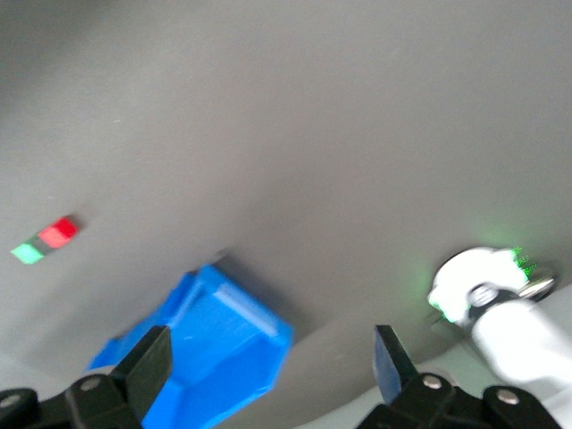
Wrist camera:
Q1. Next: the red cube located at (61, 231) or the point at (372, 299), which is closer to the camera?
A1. the red cube located at (61, 231)

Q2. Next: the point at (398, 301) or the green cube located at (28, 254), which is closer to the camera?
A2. the green cube located at (28, 254)

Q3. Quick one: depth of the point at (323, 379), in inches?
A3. about 36.1 in

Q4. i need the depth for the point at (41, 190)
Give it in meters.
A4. about 0.606 m

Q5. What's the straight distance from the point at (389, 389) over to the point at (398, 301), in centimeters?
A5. about 71.4 cm

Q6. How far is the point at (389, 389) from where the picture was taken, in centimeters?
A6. about 12.4 cm

